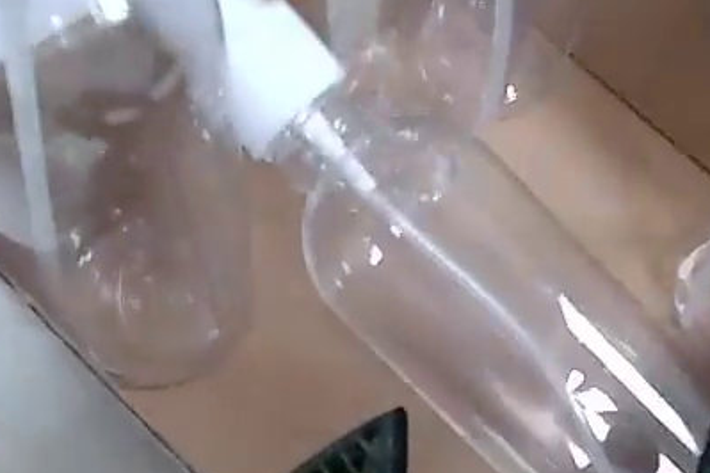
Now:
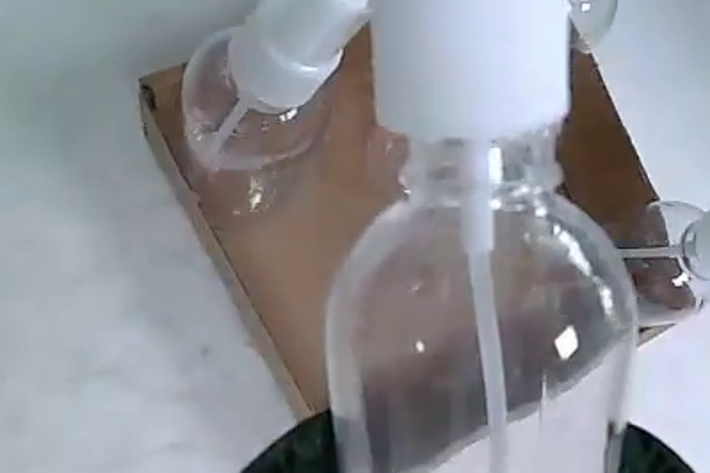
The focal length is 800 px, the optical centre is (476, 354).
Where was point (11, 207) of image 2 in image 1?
out of view
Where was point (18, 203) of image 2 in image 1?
out of view
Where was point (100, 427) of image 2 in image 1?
out of view
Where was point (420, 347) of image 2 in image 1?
moved
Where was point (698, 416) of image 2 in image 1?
out of view
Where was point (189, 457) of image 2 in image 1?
out of view
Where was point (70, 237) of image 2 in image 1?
out of view
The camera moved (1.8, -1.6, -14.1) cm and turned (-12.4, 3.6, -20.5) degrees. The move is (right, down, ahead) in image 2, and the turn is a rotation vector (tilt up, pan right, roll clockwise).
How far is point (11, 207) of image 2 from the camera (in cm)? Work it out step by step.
Match in image 1: out of view, so can't triangulate
Estimated depth ~ 28.1 cm
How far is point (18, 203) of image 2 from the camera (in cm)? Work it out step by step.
Match in image 1: out of view, so can't triangulate
Estimated depth ~ 28.2 cm
